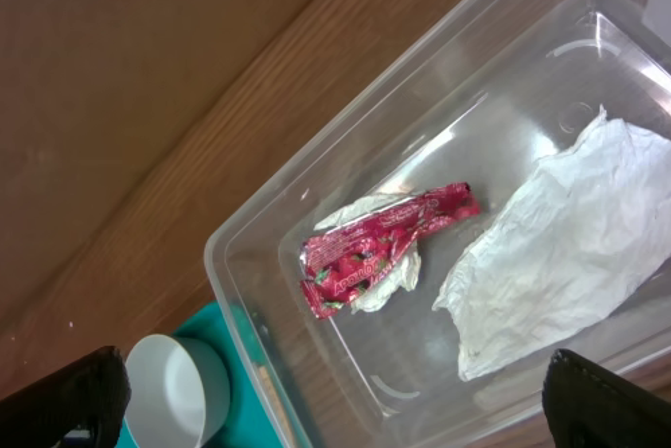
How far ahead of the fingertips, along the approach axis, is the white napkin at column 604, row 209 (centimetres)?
About 17 cm.

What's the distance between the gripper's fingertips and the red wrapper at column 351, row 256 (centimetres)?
About 22 cm.

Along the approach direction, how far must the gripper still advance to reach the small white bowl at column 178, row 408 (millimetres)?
About 257 mm.

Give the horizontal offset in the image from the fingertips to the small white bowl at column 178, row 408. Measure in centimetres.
Left: 17 cm.

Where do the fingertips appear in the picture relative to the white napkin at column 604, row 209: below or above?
Below.

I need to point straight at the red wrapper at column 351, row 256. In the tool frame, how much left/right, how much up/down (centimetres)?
Right: 1 cm, then down: 9 cm.

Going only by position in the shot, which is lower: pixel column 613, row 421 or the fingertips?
Pixel column 613, row 421.

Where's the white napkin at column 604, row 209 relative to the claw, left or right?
Right.

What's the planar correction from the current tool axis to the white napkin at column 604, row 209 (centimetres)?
Right: 16 cm, then down: 4 cm.

